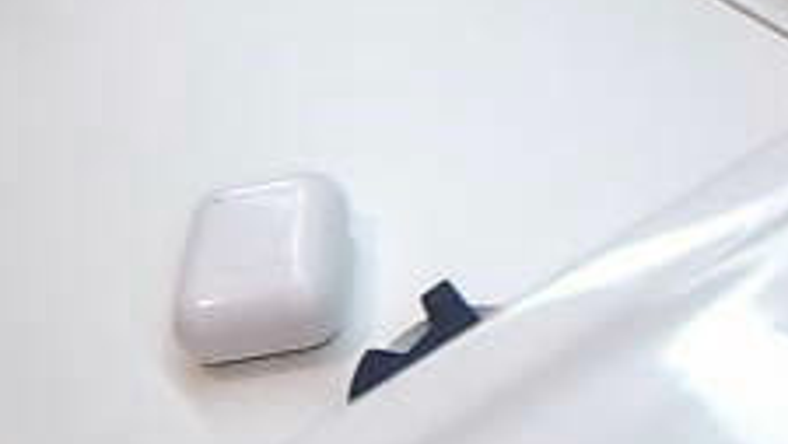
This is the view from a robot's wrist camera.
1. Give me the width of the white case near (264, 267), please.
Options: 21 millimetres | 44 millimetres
44 millimetres
